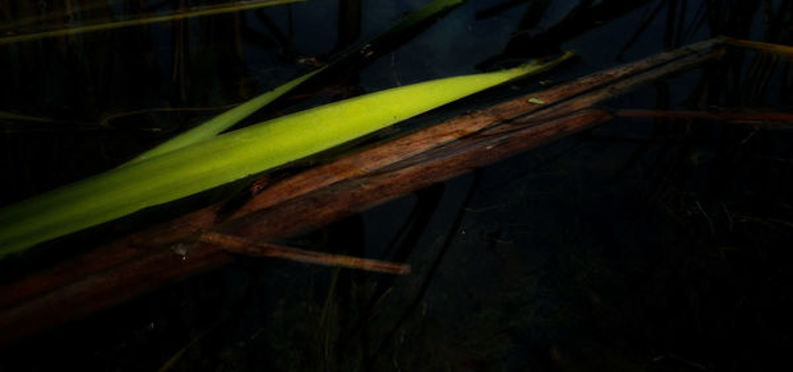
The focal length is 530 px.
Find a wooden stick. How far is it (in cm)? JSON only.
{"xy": [300, 253], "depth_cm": 32.0}
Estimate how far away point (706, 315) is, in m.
0.335
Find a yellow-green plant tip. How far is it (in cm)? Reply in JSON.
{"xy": [222, 121], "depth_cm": 33.2}
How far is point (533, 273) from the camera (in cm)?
35.5
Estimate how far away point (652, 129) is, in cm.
46.2
